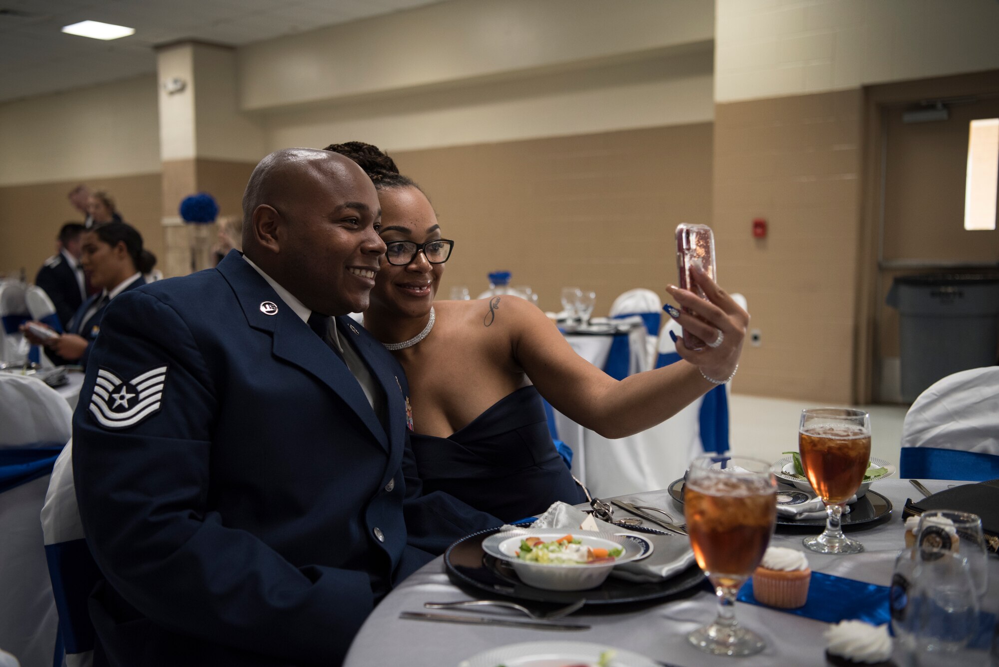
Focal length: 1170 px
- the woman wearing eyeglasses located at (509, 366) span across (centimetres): 36
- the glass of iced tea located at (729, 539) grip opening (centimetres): 8
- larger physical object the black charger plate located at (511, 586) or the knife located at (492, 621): black charger plate
